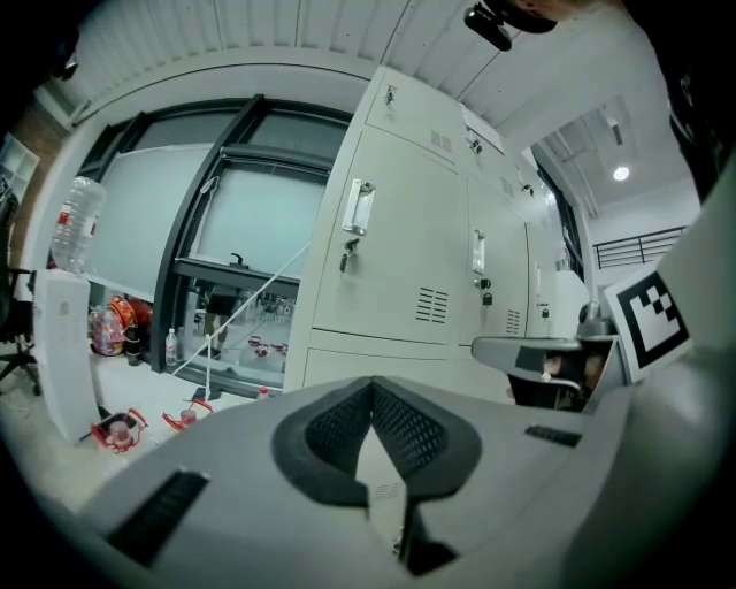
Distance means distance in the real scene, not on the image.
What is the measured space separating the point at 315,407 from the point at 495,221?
55.7 centimetres

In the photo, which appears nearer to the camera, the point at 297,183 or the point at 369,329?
the point at 369,329

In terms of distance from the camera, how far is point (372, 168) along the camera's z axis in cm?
29.8

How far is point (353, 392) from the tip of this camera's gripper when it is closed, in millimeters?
28

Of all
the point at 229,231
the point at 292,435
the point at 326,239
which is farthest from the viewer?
the point at 229,231

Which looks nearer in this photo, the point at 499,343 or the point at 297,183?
the point at 499,343

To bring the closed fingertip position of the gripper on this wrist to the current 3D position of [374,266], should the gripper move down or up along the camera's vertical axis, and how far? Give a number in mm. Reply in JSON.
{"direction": "up", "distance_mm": 98}

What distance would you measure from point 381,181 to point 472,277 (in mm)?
279

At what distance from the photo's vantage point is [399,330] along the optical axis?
0.291m

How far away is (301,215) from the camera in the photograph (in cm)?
100.5

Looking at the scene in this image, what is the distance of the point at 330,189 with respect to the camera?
0.896 feet

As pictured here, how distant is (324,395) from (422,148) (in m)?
0.505

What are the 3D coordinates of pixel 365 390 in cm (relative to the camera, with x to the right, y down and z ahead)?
(-0.2, 5.9, 9.6)

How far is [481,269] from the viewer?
0.361 metres

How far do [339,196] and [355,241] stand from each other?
90 millimetres

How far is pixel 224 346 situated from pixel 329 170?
4.568ft

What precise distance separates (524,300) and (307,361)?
59.6 centimetres

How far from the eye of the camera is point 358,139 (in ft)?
0.967

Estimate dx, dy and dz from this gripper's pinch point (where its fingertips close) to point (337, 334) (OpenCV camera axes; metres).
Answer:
(-0.056, 0.011, 0.152)

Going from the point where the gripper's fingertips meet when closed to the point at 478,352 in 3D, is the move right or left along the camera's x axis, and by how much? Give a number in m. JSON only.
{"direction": "right", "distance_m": 0.103}

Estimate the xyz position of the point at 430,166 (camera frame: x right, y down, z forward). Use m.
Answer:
(0.146, -0.299, 0.343)

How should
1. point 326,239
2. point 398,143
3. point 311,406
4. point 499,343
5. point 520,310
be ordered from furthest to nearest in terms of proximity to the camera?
point 520,310, point 398,143, point 326,239, point 499,343, point 311,406

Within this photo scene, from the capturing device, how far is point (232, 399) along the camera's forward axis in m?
0.699

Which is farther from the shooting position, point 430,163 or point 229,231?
point 229,231

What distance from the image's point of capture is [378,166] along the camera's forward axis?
0.302 metres

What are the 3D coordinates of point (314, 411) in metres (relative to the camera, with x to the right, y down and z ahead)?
(-0.024, 0.052, 0.066)

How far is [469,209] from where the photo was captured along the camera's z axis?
366 millimetres
